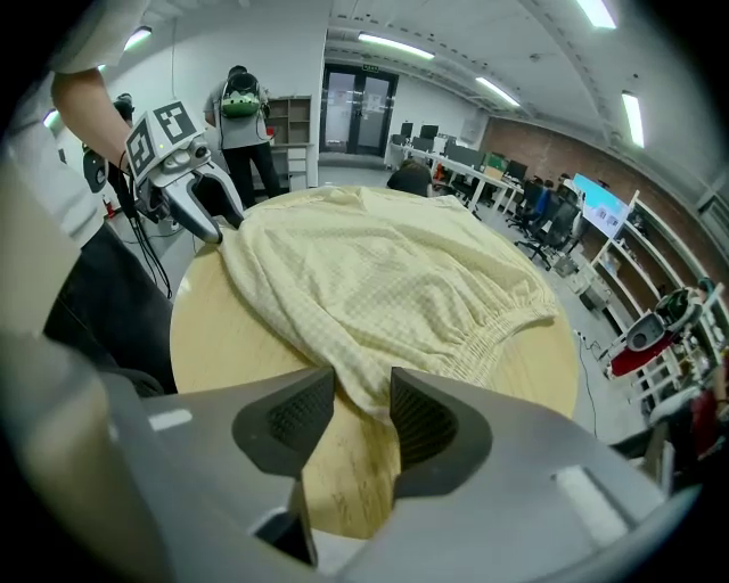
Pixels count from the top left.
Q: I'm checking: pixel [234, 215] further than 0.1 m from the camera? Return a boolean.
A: true
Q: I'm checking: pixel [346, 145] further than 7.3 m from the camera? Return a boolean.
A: false
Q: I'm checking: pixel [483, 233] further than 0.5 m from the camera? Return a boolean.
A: false
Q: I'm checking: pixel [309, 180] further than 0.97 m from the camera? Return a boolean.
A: true
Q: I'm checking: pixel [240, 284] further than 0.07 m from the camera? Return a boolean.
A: true
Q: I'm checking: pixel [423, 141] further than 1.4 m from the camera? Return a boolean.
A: true
